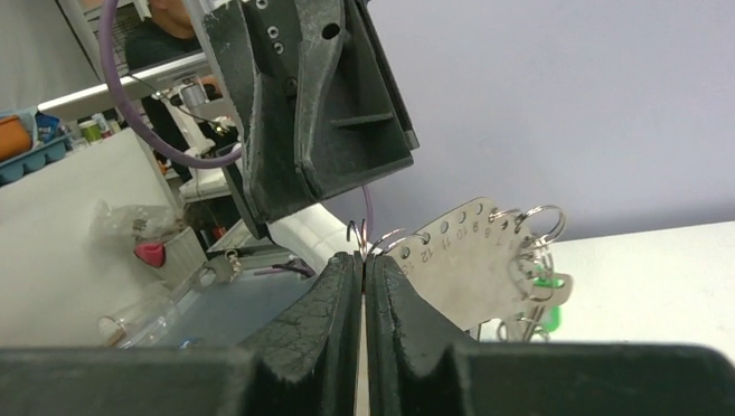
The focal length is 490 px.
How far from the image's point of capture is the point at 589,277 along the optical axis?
576mm

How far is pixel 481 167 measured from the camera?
2.172 feet

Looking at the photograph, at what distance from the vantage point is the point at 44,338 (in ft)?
7.123

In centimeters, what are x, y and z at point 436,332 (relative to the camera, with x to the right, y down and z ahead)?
(1.2, 2.2, 8.5)

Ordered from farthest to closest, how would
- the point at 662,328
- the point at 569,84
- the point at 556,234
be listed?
the point at 556,234 → the point at 569,84 → the point at 662,328

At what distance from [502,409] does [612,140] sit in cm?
64.6

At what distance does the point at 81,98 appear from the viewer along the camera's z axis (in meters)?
0.776

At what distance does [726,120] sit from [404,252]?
0.573 meters

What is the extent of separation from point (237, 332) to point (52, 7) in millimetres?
2951

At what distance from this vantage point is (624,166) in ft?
1.996

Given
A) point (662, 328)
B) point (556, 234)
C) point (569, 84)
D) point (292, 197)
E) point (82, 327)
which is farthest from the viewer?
point (82, 327)

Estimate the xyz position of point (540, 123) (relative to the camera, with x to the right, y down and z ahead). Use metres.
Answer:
(0.220, -0.107, 0.611)

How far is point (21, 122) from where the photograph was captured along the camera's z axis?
2.330 metres

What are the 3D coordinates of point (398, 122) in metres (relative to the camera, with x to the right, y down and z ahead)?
(0.015, -0.041, 0.230)

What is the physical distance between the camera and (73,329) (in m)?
2.295

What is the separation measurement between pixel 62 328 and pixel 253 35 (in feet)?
8.308

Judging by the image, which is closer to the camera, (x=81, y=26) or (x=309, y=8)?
(x=309, y=8)

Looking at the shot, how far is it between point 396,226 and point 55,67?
2822mm

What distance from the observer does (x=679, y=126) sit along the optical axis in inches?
22.37

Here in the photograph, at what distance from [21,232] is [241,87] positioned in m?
2.472

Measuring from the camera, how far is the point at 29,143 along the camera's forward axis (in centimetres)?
230.9

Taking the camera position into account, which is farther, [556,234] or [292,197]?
[556,234]

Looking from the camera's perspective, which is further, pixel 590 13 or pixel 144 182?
pixel 144 182
